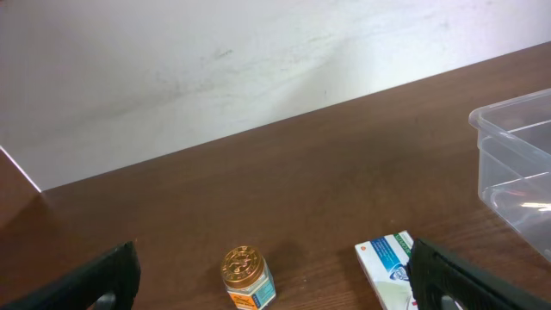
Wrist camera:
(1) Compute the offset of the small gold-lidded jar from the fingertips (where they meet when closed) in the camera frame, x forward, y right, z down, in millimetres.
Solution: (139, -23, 70)
